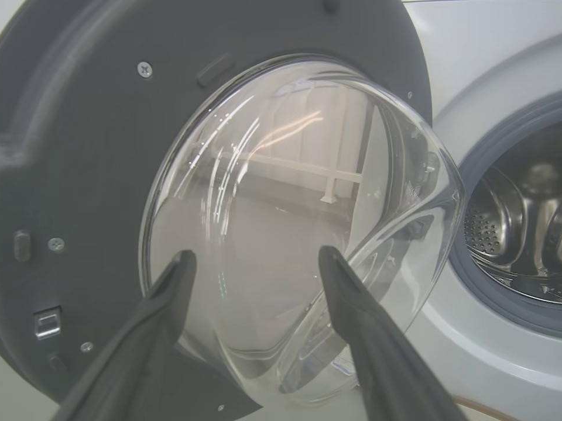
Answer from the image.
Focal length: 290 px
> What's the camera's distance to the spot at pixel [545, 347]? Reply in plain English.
About 426 mm from the camera.
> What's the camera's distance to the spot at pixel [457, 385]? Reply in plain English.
About 496 mm from the camera.
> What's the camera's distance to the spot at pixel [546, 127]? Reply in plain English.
About 365 mm from the camera.
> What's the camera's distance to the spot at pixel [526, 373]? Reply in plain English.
About 439 mm from the camera.
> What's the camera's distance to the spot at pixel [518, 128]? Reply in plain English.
About 382 mm from the camera.
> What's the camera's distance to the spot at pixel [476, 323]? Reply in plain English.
About 472 mm from the camera.
